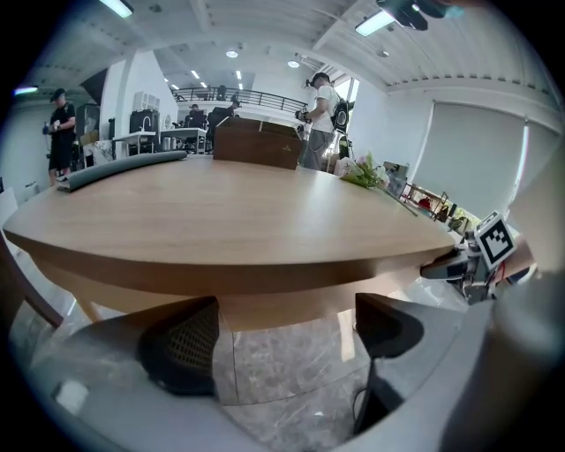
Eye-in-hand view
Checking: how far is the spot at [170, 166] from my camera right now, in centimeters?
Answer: 11.9 centimeters.
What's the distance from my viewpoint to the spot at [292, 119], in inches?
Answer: 202.9 inches.
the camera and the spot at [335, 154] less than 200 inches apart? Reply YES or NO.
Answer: YES.
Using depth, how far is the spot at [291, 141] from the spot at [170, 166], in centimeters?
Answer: 23.8 centimeters.
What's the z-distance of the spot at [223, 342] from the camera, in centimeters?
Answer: 30.0 centimeters.
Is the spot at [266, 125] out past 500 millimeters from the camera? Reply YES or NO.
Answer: NO.
